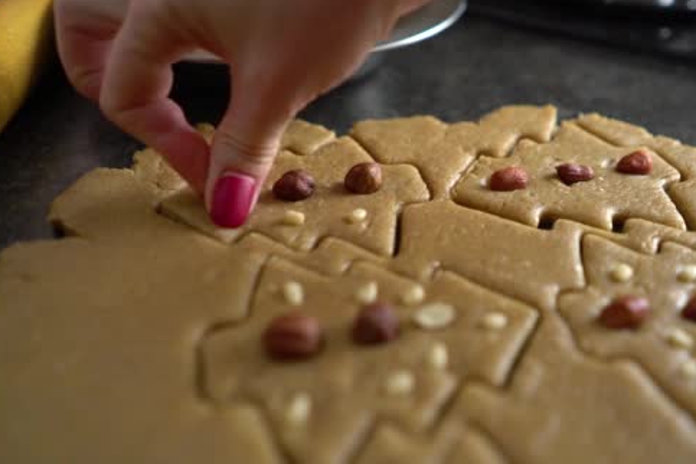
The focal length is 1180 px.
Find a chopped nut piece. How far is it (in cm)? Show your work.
Pixel: (291, 337)
Opposite edges: (261, 342), (320, 332)
Span in pixels = √((320 − 261)² + (342 − 332)²) = 60 px
Actual span ≈ 1.5 cm
Distance from the camera = focal length × actual span ÷ span in pixels = 1180 × 1.5 ÷ 60 = 29.5 cm
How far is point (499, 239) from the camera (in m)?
0.336
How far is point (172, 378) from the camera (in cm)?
29.2
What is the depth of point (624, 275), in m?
0.323
